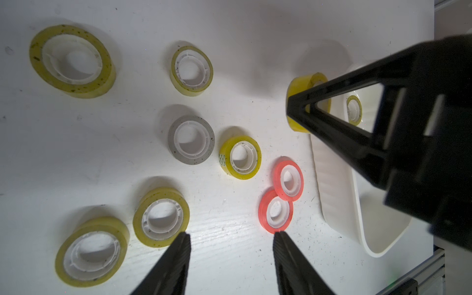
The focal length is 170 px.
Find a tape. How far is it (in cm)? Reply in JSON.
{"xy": [92, 251], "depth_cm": 14.3}
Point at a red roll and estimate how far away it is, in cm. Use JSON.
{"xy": [274, 224], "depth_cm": 22.0}
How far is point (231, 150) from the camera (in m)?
0.18
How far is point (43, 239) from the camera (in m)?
0.13
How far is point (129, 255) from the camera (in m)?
0.15
